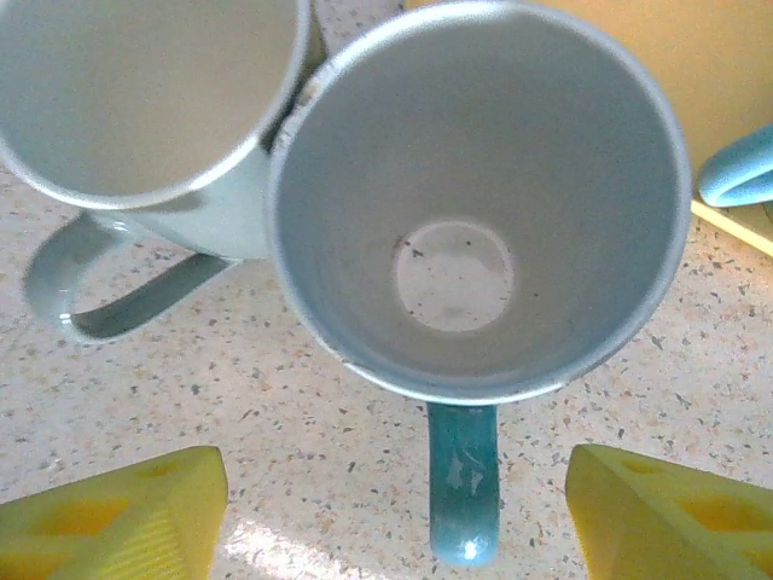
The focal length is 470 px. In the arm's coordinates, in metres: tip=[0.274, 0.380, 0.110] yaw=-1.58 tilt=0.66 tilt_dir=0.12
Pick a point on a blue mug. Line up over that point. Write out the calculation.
Blue mug: at (477, 206)
Going straight down, the gripper lands at: (420, 428)
Offset right in the image ≈ 0.025 m
Offset up in the image ≈ 0.084 m
Image right, in the arm's axes = (cos(yaw), sin(yaw)) = (cos(-1.58), sin(-1.58)) = (-0.009, -1.000)
Image up, in the arm's axes = (-sin(yaw), cos(yaw)) = (1.000, -0.009)
Move = offset right × image right + offset up × image up = 0.025 × (-0.009, -1.000) + 0.084 × (1.000, -0.009) = (0.084, -0.026) m
New position = tip + move = (0.274, 0.380) + (0.084, -0.026) = (0.358, 0.354) m
Length of the move = √(0.084² + (-0.026)²) = 0.088 m
Already lined up (within 0.02 m)? 0.088 ≥ 0.02, so no
